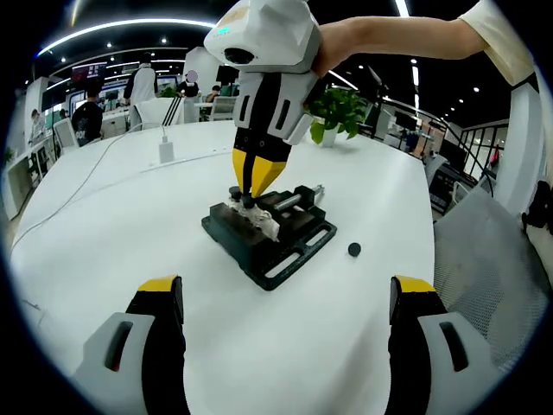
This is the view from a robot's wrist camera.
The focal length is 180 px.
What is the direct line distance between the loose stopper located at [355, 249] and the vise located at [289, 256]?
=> 0.090 meters
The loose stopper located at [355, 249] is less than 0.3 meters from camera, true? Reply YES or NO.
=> YES
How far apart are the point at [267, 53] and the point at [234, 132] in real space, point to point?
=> 0.730 meters
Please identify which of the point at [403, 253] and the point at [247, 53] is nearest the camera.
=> The point at [247, 53]
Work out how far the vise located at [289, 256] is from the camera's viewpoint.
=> 0.213 meters
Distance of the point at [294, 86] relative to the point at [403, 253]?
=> 0.284 meters
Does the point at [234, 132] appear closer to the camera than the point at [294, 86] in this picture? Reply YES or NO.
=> NO
